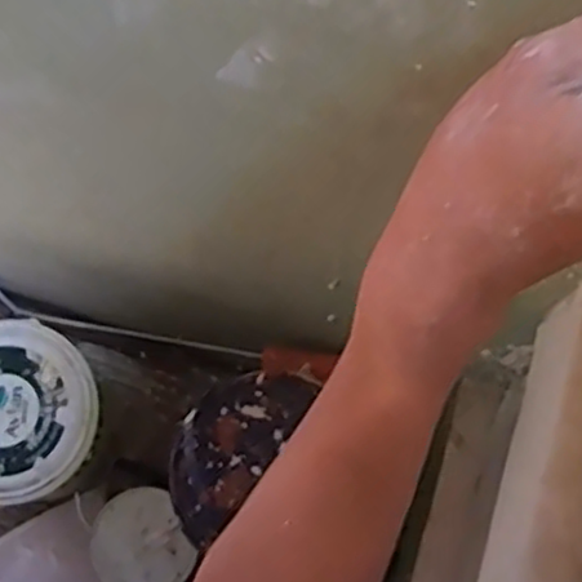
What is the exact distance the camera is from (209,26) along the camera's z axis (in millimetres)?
454

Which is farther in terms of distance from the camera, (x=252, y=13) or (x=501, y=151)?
(x=252, y=13)

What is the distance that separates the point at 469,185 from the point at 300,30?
0.627ft

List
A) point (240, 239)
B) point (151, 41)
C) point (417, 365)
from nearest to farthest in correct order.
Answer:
1. point (417, 365)
2. point (151, 41)
3. point (240, 239)

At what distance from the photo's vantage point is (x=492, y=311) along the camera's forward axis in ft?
1.016

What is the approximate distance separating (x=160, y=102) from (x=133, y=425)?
0.556 meters

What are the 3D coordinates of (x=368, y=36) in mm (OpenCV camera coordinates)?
(37, -123, 427)

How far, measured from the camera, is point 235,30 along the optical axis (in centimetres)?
45.1

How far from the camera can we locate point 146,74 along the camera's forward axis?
20.31 inches

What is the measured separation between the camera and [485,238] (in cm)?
28.3

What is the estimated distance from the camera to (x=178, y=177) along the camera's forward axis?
0.669m

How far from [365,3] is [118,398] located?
706 mm

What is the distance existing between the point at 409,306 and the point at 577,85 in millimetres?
87

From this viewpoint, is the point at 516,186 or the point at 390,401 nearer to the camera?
the point at 516,186

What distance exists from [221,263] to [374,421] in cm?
47.4

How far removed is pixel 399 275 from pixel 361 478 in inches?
3.27

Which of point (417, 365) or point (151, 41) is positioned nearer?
point (417, 365)

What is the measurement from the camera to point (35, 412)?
0.839 m

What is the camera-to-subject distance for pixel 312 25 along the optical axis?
1.411ft

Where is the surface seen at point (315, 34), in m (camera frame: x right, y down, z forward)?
(0.012, -0.127, 0.436)

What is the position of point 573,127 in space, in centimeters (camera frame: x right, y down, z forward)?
(8.3, -4.8, 26.2)

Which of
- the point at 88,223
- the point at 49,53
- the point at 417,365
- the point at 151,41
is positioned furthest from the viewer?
the point at 88,223

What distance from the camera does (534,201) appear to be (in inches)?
10.75
